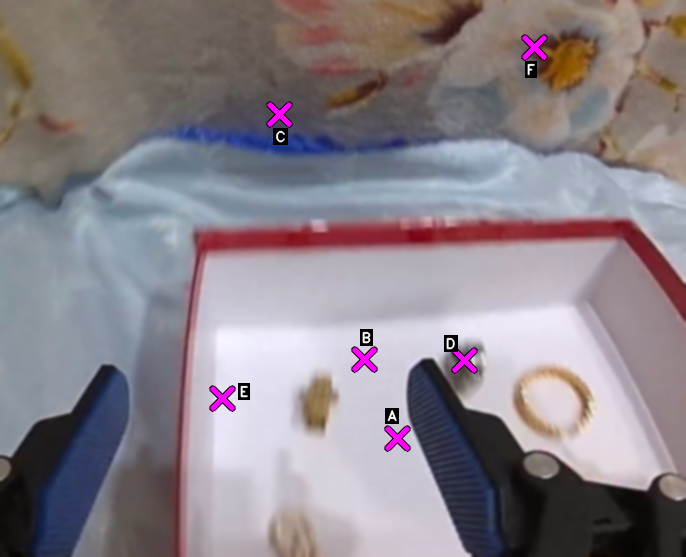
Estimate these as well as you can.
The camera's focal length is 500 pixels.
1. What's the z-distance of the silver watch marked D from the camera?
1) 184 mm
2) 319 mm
2)
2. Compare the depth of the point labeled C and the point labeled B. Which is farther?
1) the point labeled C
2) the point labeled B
1)
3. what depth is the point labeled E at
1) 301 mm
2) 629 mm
1)
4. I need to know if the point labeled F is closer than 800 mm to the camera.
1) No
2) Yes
2)
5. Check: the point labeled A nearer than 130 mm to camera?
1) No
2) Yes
1)
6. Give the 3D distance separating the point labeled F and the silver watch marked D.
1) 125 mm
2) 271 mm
2)
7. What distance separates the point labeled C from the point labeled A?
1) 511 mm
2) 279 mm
2)
